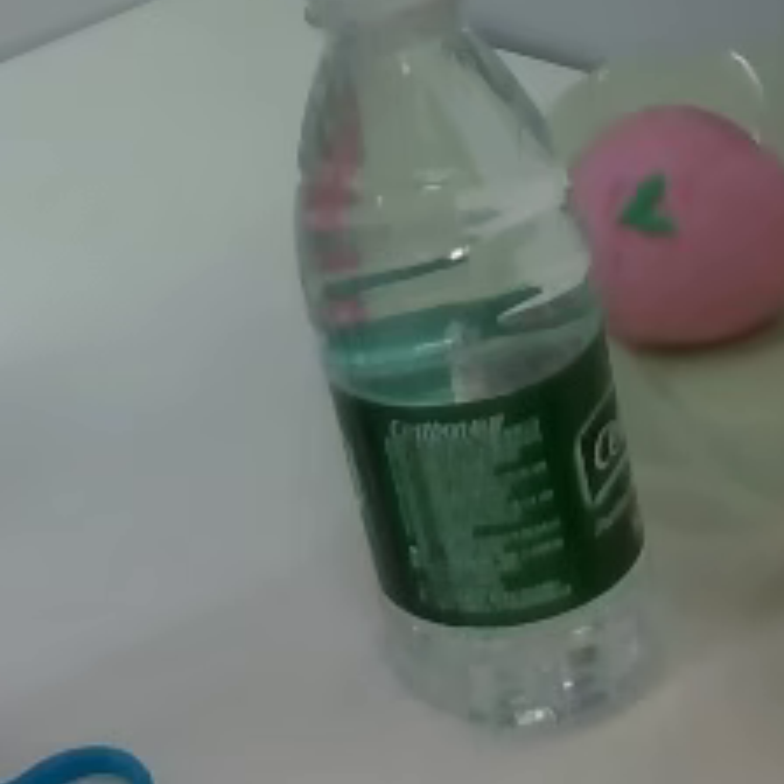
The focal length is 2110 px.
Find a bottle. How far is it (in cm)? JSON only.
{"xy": [439, 243], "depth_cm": 41.9}
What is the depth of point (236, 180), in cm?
78.5
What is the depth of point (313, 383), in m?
0.624
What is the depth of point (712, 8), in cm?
71.8
